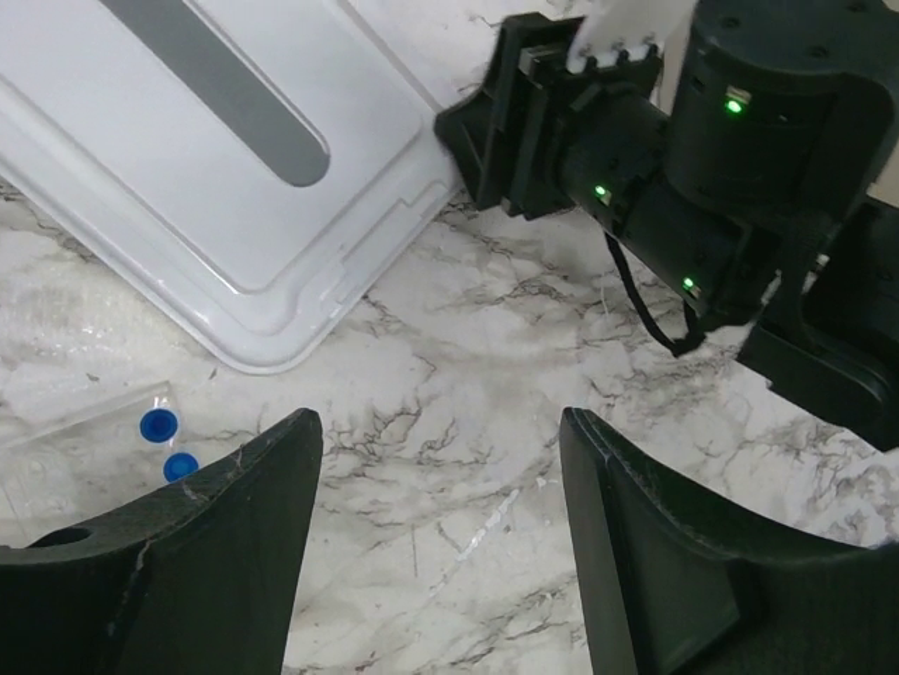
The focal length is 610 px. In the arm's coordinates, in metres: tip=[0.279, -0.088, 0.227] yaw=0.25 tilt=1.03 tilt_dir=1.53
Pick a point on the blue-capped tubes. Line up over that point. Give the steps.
Blue-capped tubes: at (159, 426)
Where the gripper would land: (288, 411)
Gap right in the image ≈ -0.063 m
Gap up in the image ≈ -0.005 m
Image right, in the arm's axes = (cos(yaw), sin(yaw)) = (cos(0.25), sin(0.25)) = (0.969, 0.247)
Image up, in the arm's axes = (-sin(yaw), cos(yaw)) = (-0.247, 0.969)
Move = gap right * image right + gap up * image up = -0.063 * (0.969, 0.247) + (-0.005) * (-0.247, 0.969) = (-0.060, -0.020) m
New position = tip + move = (0.279, -0.088) + (-0.060, -0.020) = (0.219, -0.108) m
Length of the move = sqrt((-0.060)^2 + (-0.020)^2) = 0.063 m
Lined up already (within 0.02 m)? 0.063 >= 0.02, so no
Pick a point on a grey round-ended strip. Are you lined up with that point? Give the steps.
Grey round-ended strip: at (224, 92)
Where the gripper would land: (288, 411)
Gap right in the image ≈ -0.041 m
Gap up in the image ≈ 0.167 m
Image right, in the arm's axes = (cos(yaw), sin(yaw)) = (cos(0.25), sin(0.25)) = (0.969, 0.247)
Image up, in the arm's axes = (-sin(yaw), cos(yaw)) = (-0.247, 0.969)
Move = gap right * image right + gap up * image up = -0.041 * (0.969, 0.247) + 0.167 * (-0.247, 0.969) = (-0.081, 0.152) m
New position = tip + move = (0.279, -0.088) + (-0.081, 0.152) = (0.198, 0.064) m
Length of the move = sqrt((-0.081)^2 + 0.152^2) = 0.172 m
Lined up (within 0.02 m)? 0.172 >= 0.02, so no
